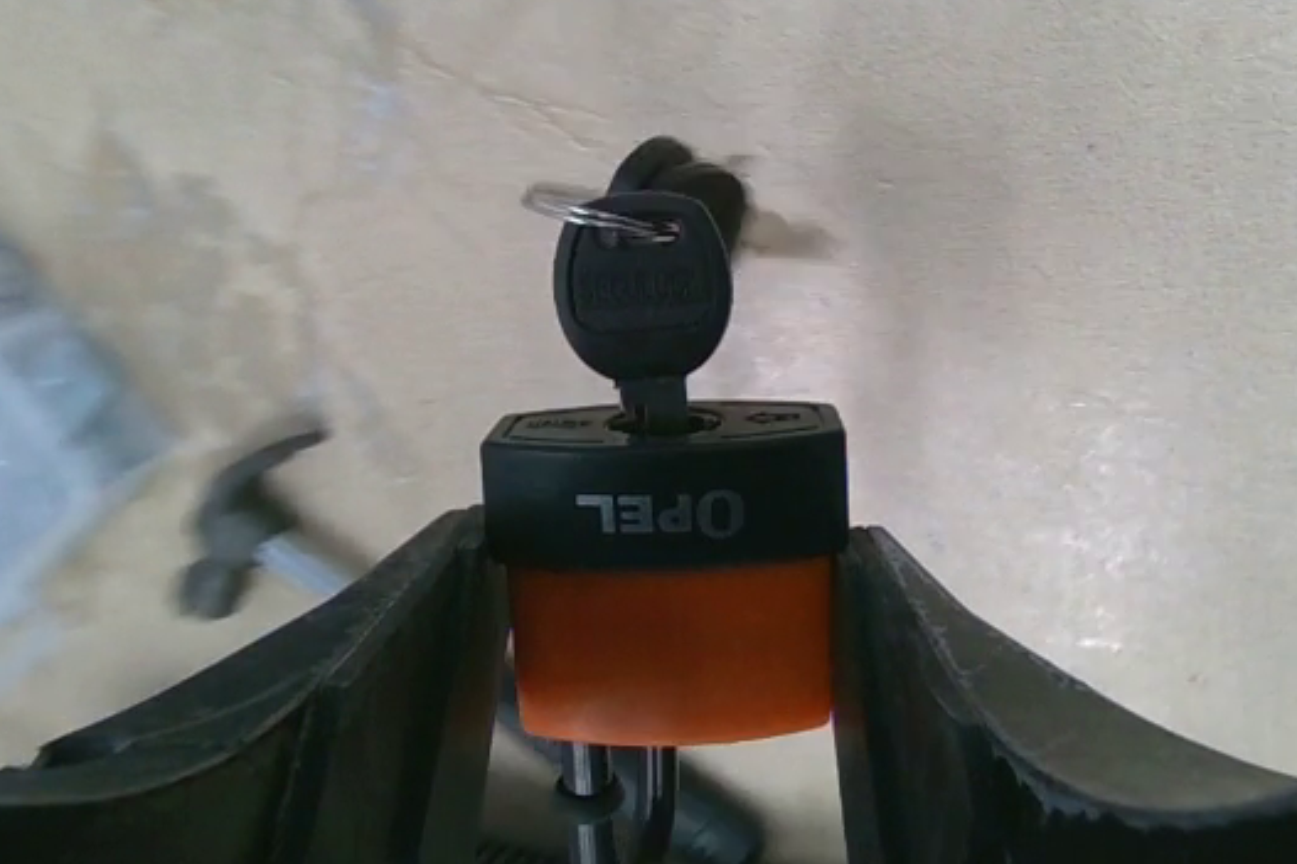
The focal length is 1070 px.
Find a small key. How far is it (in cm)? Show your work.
Position in the image: (643, 284)
Edge pixels: (557, 312), (729, 312)
Size in pixels = 729 - 557 = 172 px
Real size ≈ 2.1 cm
Depth = focal length * real size / size in pixels = 1070 * 2.1 / 172 = 13.1 cm
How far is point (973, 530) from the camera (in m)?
0.224
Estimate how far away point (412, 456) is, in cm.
26.2
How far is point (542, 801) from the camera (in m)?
0.283
